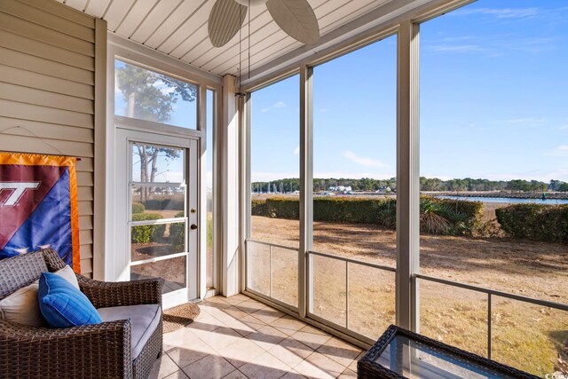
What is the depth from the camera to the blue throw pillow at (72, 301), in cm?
137.5
